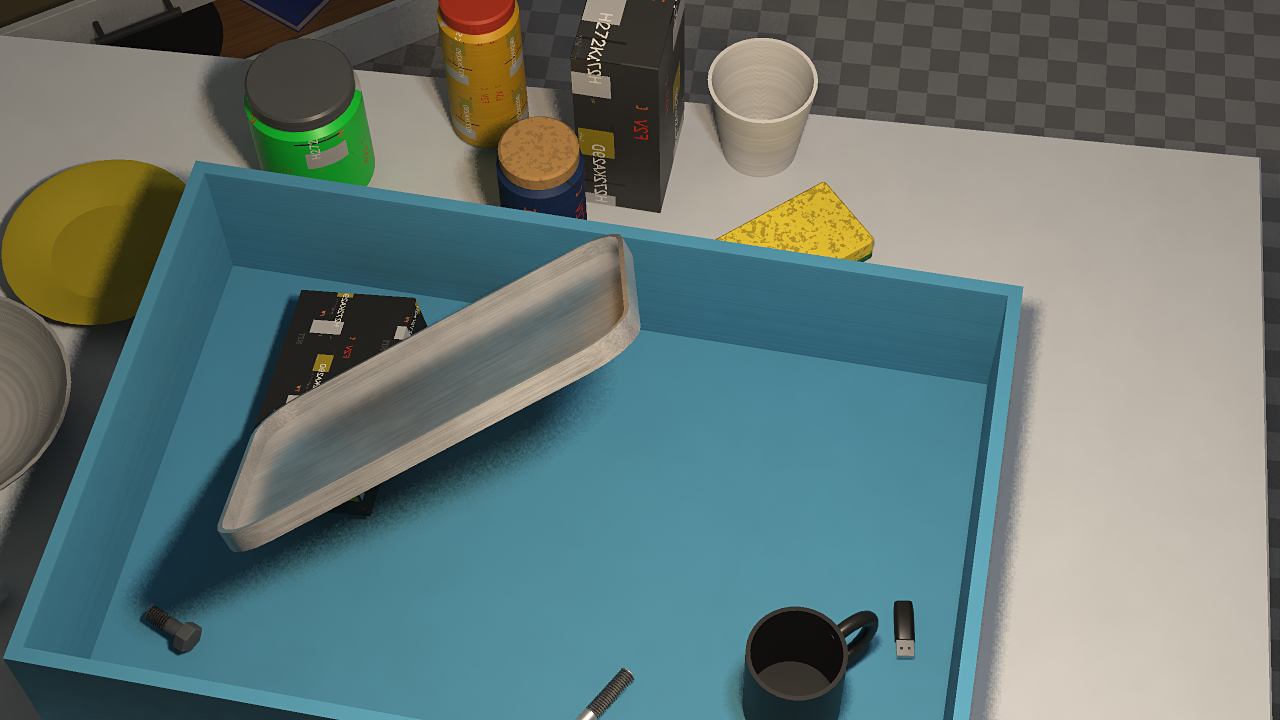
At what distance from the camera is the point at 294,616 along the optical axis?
4.887 ft

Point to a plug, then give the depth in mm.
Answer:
(904, 629), 1468 mm

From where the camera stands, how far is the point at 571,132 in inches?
61.37

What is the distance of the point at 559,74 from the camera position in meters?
2.836

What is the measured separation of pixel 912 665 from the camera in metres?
1.462

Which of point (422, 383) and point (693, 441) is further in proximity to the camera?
point (693, 441)

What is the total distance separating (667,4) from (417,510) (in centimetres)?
40.8

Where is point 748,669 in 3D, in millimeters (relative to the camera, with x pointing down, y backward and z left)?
(198, -1375, -70)

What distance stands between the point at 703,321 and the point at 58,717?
20.99 inches

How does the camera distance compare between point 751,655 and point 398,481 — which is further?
point 398,481

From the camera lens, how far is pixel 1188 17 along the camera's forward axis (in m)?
2.871

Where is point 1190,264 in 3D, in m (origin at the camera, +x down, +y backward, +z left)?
(-0.073, -1.639, -0.421)

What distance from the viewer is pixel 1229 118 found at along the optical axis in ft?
9.115

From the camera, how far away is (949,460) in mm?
1547

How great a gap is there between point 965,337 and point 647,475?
24.9 centimetres

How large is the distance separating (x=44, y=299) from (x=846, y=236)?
609 mm

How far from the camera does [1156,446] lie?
155.4 centimetres

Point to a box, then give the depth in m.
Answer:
(628, 98), 1.560 m

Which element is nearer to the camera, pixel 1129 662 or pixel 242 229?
pixel 1129 662
